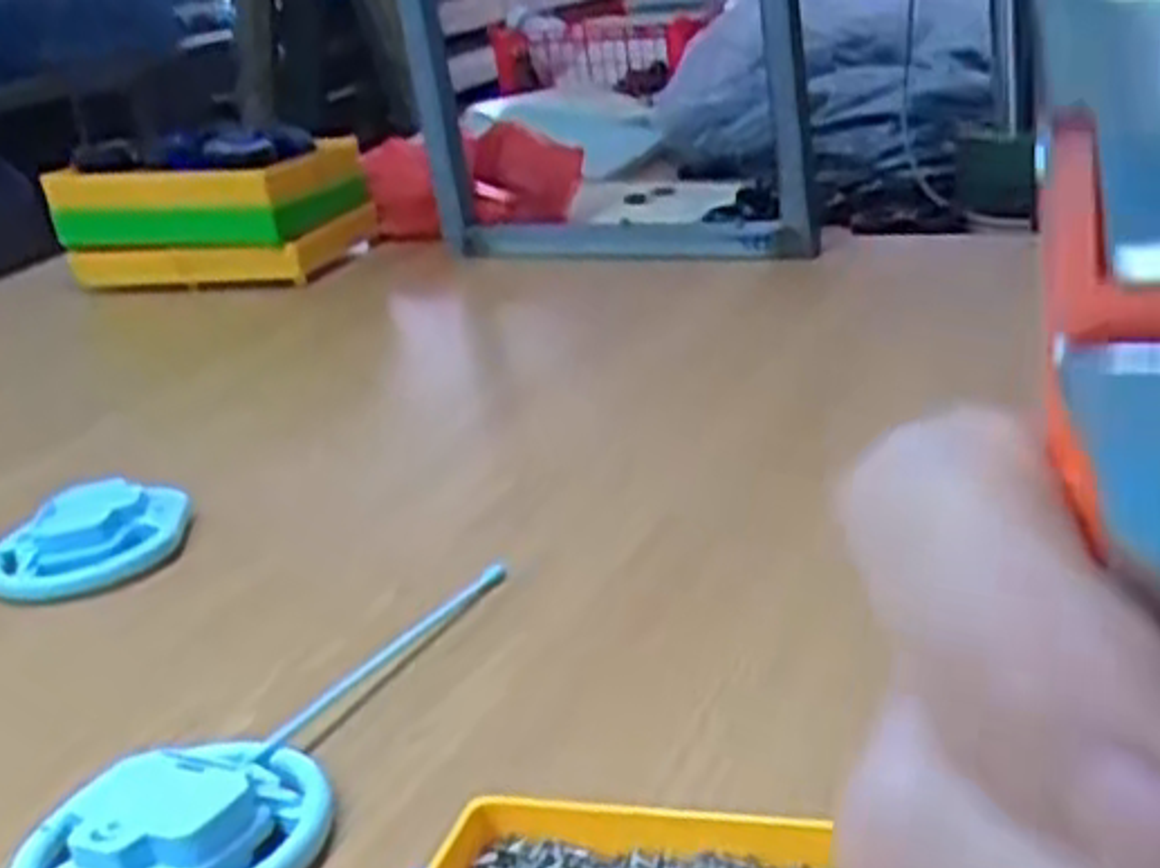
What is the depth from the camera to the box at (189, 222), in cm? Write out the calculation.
Edges: (59, 240), (373, 203)
True size across the view: about 29.9 cm
Size in the image = sqrt((373 - 59)^2 + (240 - 203)^2) = 316 px
Focal length: about 1320 px
Distance from the camera = focal length * true size / size in the image = 1320 * 29.9 / 316 = 124.9 cm
